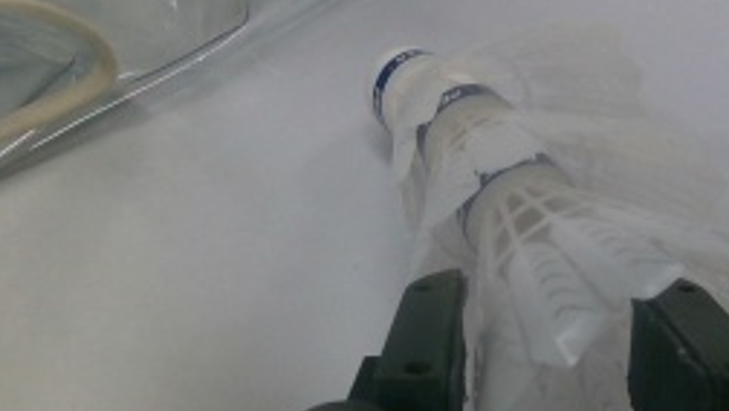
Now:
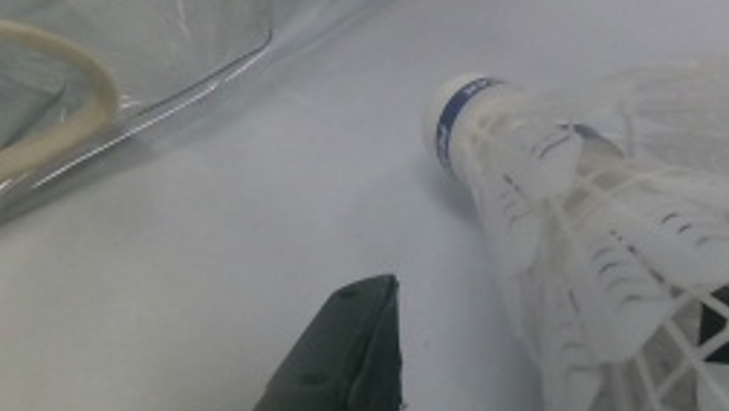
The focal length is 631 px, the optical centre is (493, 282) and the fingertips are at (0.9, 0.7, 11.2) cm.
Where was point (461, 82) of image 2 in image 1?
[395, 52]
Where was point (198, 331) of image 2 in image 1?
[175, 257]
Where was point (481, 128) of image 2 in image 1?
[407, 90]
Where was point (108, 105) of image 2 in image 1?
[110, 74]
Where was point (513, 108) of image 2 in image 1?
[432, 73]
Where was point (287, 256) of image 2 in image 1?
[251, 199]
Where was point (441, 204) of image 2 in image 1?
[379, 157]
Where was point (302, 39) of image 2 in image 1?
[278, 20]
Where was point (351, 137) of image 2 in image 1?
[311, 102]
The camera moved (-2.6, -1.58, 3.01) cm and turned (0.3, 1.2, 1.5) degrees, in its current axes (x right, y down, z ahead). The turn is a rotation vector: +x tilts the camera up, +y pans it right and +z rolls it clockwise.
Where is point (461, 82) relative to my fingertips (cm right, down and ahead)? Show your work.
In image 1: (395, 52)
Lens distortion: small
With the camera's turn undone = (395, 52) rotated by (-0.3, -1.2, -1.5) degrees = (376, 58)
Disparity in x = 376 - 461 = -85 px
Pixels from centre = 376 - 493 = -117 px
Depth = (focal length * move right - pixels from centre * move ahead) / disparity = (631 * (-2.6) - (-117) * 3.01) / (-85) = (-1640.6 - (-352.17)) / (-85) = -1288.43 / (-85) = 15.2 cm
Right of the camera = (x - centre x) * depth / focal length = (461 - 493) * 15.2 / 631 = -0.8 cm
Down from the camera = (y - centre y) * depth / focal length = (82 - 282) * 15.2 / 631 = -4.8 cm
Offset = (right, down, depth) - fingertips = (-0.8, -4.8, 15.2) - (0.9, 0.7, 11.2) = (-1.7, -5.5, 4.0) cm
Between the fingers? no
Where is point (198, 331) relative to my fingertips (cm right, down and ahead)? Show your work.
In image 1: (175, 257)
Lens distortion: small
With the camera's turn undone = (175, 257) rotated by (-0.3, -1.2, -1.5) degrees = (158, 269)
Disparity in y = 269 - 331 = -62 px
Pixels from centre = 269 - 282 = -13 px
Depth = (focal length * move down - pixels from centre * move ahead) / disparity = (631 * (-1.58) - (-13) * 3.01) / (-62) = (-996.98 - (-39.13)) / (-62) = -957.85 / (-62) = 15.4 cm
Right of the camera = (x - centre x) * depth / focal length = (198 - 493) * 15.4 / 631 = -7.2 cm
Down from the camera = (y - centre y) * depth / focal length = (331 - 282) * 15.4 / 631 = 1.2 cm
Offset = (right, down, depth) - fingertips = (-7.2, 1.2, 15.4) - (0.9, 0.7, 11.2) = (-8.1, 0.5, 4.2) cm
Between the fingers? no
